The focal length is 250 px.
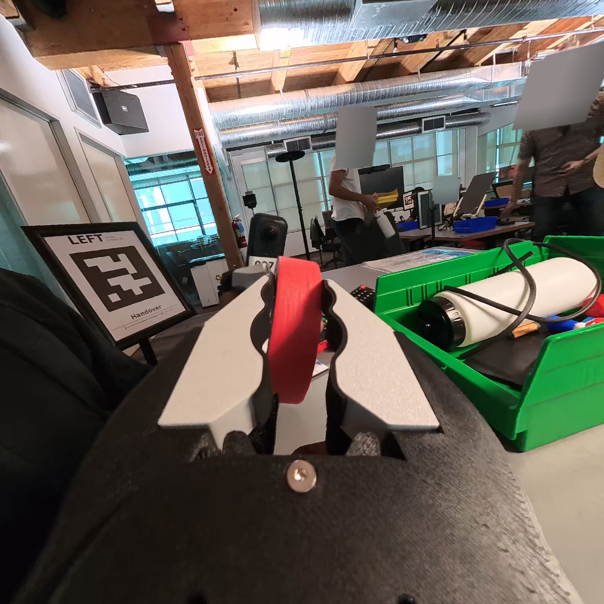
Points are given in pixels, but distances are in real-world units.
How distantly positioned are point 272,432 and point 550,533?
19.8cm

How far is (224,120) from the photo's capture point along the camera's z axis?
156.05 inches

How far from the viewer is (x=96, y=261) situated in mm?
590

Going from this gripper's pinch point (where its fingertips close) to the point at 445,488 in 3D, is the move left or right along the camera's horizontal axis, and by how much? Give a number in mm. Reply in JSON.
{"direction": "right", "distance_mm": 31}

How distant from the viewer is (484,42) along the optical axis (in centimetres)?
353.3

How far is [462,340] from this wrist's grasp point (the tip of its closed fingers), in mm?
248

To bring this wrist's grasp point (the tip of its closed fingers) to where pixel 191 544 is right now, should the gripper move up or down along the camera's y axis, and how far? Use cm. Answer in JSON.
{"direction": "down", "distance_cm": 5.5}

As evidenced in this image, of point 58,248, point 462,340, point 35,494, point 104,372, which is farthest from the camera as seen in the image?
point 58,248

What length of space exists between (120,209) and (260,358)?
425.7 cm

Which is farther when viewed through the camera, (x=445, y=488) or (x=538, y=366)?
(x=538, y=366)

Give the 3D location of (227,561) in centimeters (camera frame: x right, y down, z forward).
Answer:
(-1.2, 4.1, 4.1)

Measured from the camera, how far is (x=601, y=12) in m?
2.713

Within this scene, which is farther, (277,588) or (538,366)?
(538,366)

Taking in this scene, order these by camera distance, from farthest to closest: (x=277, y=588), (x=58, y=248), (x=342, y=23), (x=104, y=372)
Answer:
1. (x=342, y=23)
2. (x=58, y=248)
3. (x=104, y=372)
4. (x=277, y=588)

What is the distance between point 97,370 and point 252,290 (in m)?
0.355

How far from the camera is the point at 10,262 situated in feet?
6.336

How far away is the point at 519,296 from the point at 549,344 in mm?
194

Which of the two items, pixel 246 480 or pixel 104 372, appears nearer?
pixel 246 480

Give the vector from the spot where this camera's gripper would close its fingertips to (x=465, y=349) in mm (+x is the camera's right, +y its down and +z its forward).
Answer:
(208, 74, 165)

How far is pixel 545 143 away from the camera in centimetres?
207.7

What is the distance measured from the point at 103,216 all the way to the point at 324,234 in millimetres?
3143

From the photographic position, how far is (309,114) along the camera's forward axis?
13.913ft

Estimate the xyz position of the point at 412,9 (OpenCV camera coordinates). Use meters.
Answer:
(0.947, -2.501, 2.170)

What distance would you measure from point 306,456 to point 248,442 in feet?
0.049

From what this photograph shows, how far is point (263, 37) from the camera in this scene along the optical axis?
2225 millimetres

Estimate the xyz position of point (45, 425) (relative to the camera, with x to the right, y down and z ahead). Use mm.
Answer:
(-222, 107, 219)

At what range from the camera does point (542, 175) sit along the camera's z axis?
7.092 ft
